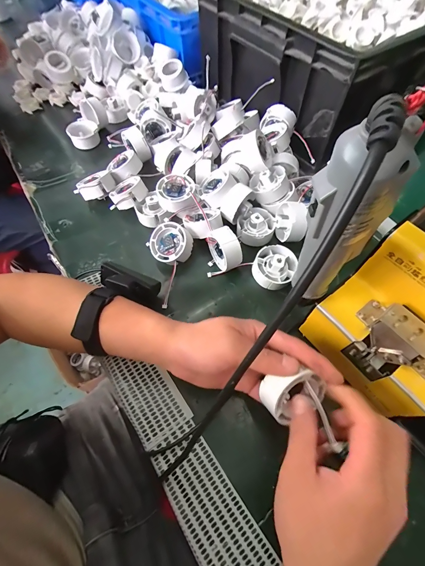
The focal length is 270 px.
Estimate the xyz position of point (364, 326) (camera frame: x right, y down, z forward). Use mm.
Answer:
(140, 40, 249)

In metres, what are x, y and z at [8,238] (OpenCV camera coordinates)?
(-0.542, -0.118, 0.721)

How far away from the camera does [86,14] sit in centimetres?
61.5

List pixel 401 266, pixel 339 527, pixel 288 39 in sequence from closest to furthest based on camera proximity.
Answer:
pixel 339 527, pixel 401 266, pixel 288 39

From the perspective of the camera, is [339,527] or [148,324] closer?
[339,527]

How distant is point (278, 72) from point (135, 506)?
0.677 m

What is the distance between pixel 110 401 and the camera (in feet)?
1.527

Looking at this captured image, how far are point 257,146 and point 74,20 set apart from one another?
25.99 inches

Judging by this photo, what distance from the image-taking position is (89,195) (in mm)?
406

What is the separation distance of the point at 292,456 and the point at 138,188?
1.226 feet

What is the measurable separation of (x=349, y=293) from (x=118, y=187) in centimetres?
35.8

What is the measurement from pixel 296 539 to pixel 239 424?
0.344ft

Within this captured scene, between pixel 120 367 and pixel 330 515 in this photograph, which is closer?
pixel 330 515

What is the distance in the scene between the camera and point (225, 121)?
432mm

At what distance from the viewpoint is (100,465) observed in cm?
41.6

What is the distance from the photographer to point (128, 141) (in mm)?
460

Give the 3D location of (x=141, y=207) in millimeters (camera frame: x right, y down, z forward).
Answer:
(-109, -116, 415)

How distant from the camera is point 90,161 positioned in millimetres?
523

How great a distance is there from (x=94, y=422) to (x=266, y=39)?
2.124ft

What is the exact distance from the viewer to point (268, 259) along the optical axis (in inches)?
13.94

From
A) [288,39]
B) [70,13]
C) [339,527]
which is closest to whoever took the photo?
[339,527]

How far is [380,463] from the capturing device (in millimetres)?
178

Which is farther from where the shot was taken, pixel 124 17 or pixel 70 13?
pixel 70 13
